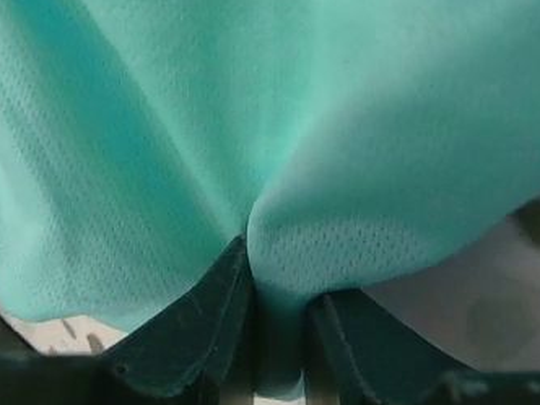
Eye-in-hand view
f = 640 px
Question: depth of point (475,173)
Give it in inches.
Answer: Approximately 3.9 inches.

Question: Is point (228,21) less than 2 inches from the camera?
Answer: No.

Question: I need the depth offset of point (106,270) relative to point (319,28), please. Give it in inches.
Answer: Approximately 1.5 inches.

Question: Along the viewing direction, how far away is point (137,91) (inches)?
Answer: Approximately 5.4 inches.

